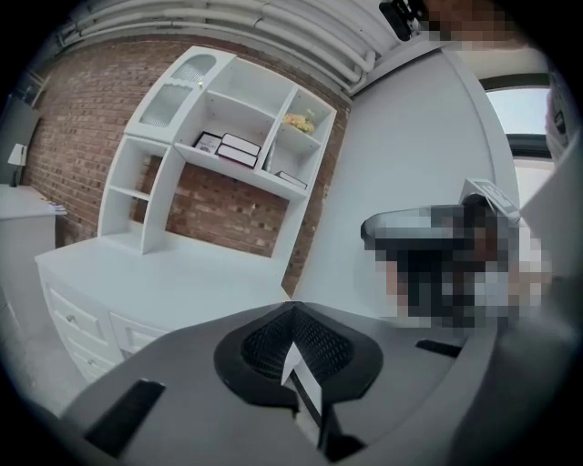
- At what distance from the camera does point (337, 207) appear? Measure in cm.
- About 98.8 centimetres.
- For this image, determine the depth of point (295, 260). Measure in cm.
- Roughly 110.6 centimetres.
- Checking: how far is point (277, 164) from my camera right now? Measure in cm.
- It's about 86.3 centimetres away.
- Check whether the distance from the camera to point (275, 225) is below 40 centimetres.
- no
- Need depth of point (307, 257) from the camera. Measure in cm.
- Maybe 113.5 centimetres.
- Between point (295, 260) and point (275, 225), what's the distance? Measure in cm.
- The distance is about 34.0 centimetres.
